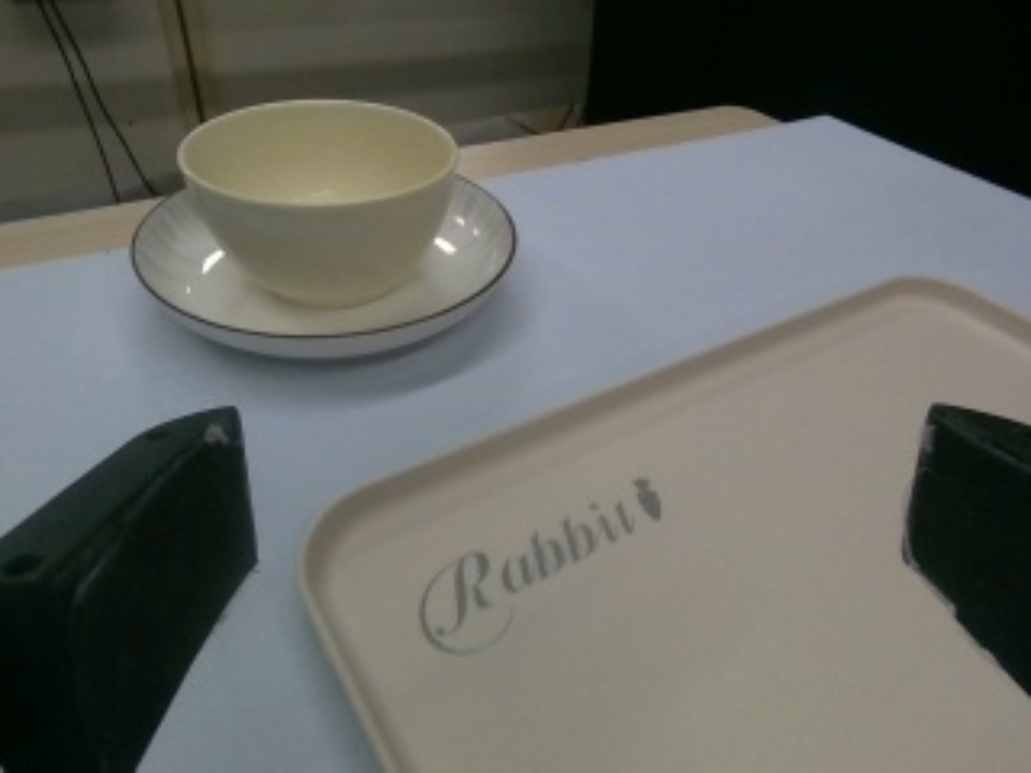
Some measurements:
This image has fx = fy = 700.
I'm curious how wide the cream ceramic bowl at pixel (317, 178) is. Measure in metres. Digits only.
0.103
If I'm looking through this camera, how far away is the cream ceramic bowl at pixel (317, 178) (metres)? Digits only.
0.371
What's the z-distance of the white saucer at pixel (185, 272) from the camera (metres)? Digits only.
0.336
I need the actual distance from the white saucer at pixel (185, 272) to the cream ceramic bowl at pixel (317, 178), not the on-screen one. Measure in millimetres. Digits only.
85
